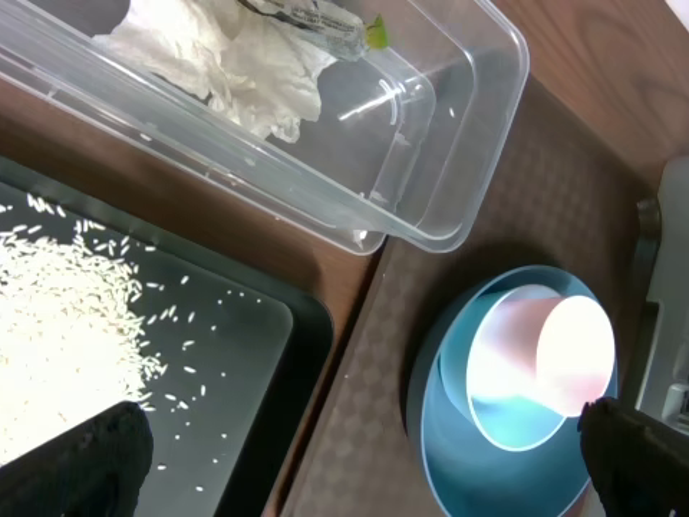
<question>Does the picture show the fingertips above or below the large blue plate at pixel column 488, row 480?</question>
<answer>In the picture, the fingertips are above the large blue plate at pixel column 488, row 480.</answer>
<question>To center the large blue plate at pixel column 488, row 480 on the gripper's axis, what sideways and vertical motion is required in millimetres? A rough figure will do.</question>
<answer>103 mm right and 254 mm down, roughly.</answer>
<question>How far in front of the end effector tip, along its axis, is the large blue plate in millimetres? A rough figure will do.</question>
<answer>188 mm forward.</answer>
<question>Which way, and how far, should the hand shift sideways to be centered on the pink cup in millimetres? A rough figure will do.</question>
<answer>Best guess: 109 mm right.</answer>
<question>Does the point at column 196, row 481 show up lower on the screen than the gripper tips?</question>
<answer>Yes.</answer>
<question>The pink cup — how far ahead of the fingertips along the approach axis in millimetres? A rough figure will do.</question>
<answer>157 mm or so.</answer>
